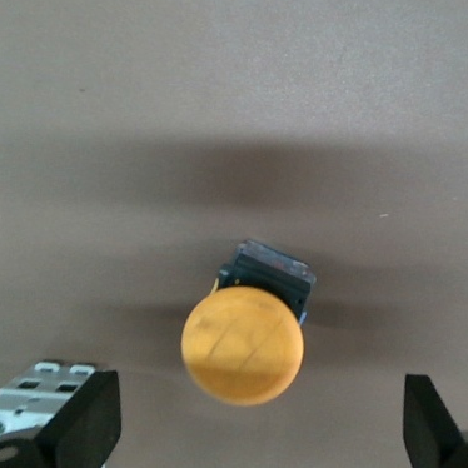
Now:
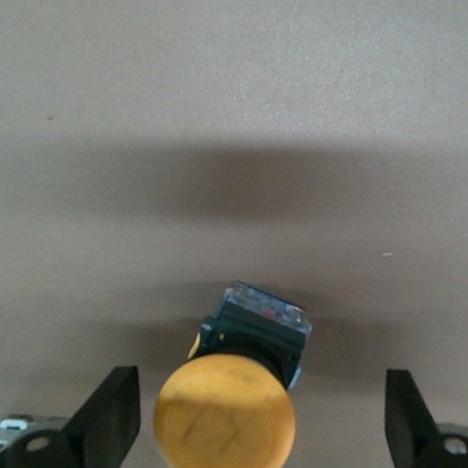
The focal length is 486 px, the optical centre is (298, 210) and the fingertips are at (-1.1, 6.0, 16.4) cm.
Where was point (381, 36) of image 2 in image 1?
[380, 18]
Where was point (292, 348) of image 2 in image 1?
[299, 293]
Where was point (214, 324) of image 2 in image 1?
[231, 270]
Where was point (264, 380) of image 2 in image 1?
[277, 307]
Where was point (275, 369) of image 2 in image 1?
[286, 303]
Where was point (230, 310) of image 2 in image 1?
[244, 260]
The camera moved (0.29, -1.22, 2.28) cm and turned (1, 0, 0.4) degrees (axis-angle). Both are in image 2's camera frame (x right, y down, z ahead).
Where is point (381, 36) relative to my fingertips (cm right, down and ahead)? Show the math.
Same point in image 1: (380, 18)
Lens distortion: small
Corrected for the turn = (380, 18) rotated by (-1, 0, -0.4) degrees = (378, 27)
Parallax in y = 27 - 36 = -9 px, too small to triangulate
Depth ~ 19.0 cm
Right of the camera = (x - centre x) * depth / focal length = (381 - 298) * 19.0 / 486 = 3.2 cm
Down from the camera = (y - centre y) * depth / focal length = (36 - 210) * 19.0 / 486 = -6.8 cm
From the fingertips = (right, down, depth) - fingertips = (3.2, -6.8, 19.0) - (-1.1, 6.0, 16.4) = (4.3, -12.8, 2.6) cm
Would the fingertips close on that exact spot? no
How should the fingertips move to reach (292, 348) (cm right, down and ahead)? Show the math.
Same point in image 1: (299, 293)
Lens distortion: small
Corrected for the turn = (299, 293) rotated by (-1, 0, -0.4) degrees = (300, 302)
Parallax in y = 302 - 348 = -46 px
Pixels from centre = 302 - 210 = 92 px
Depth = (focal length * move down - pixels from centre * move ahead) / parallax = (486 * (-1.22) - 92 * 2.28) / (-46) = (-592.92 - 209.76) / (-46) = -802.68 / (-46) = 17.4 cm
Right of the camera = (x - centre x) * depth / focal length = (292 - 298) * 17.4 / 486 = -0.2 cm
Down from the camera = (y - centre y) * depth / focal length = (348 - 210) * 17.4 / 486 = 4.9 cm
From the fingertips = (right, down, depth) - fingertips = (-0.2, 4.9, 17.4) - (-1.1, 6.0, 16.4) = (0.9, -1.1, 1.0) cm
Would the fingertips close on that exact spot? maybe
